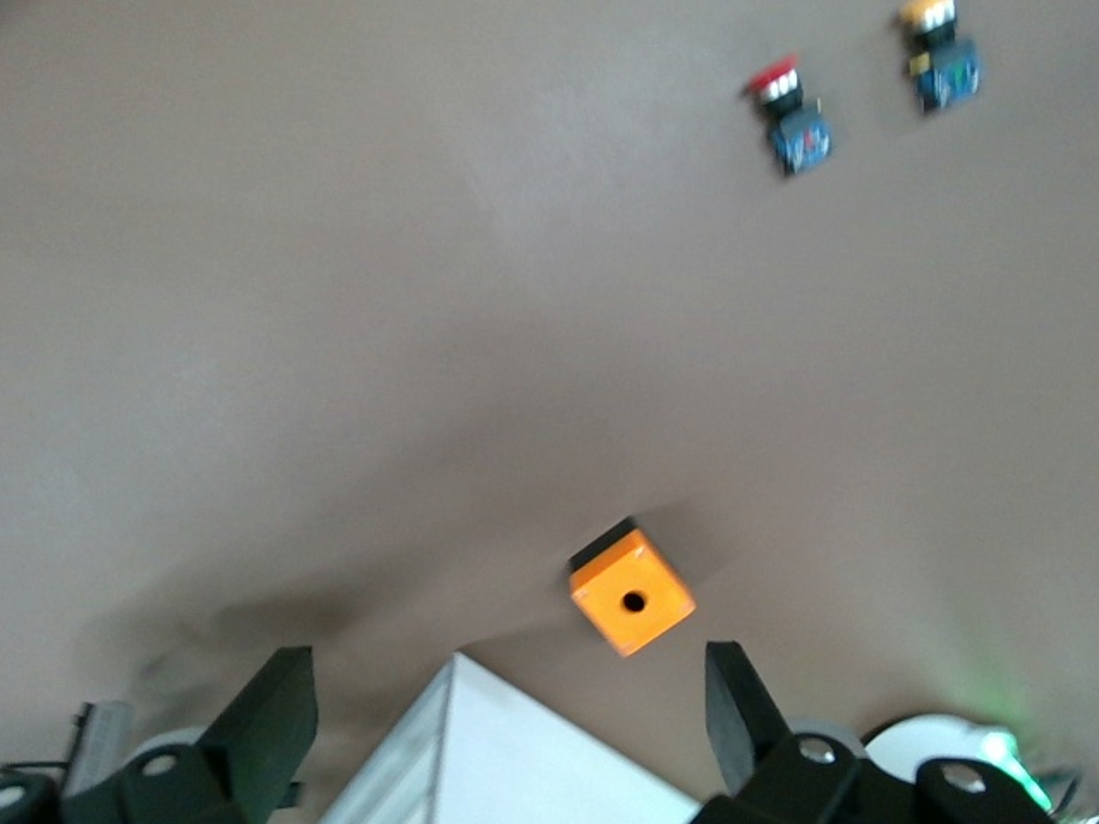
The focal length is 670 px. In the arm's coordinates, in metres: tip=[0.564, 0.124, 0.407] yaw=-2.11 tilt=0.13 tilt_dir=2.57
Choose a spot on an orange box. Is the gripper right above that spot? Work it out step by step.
Orange box: pixel (627, 591)
Where the gripper would land: (537, 367)
Gap right in the picture ~ 0.072 m
Gap up in the picture ~ -0.177 m
Picture right, in the arm's axes = (cos(yaw), sin(yaw)) = (cos(-2.11), sin(-2.11)) = (-0.513, -0.858)
Picture up, in the arm's axes = (-sin(yaw), cos(yaw)) = (0.858, -0.513)
Move = gap right * picture right + gap up * picture up = 0.072 * (-0.513, -0.858) + (-0.177) * (0.858, -0.513) = (-0.189, 0.029) m
Goal = tip + move = (0.564, 0.124) + (-0.189, 0.029) = (0.375, 0.153) m
Length of the move = sqrt((-0.189)**2 + 0.029**2) = 0.191 m
Lined up (within 0.02 m)? 0.191 >= 0.02, so no
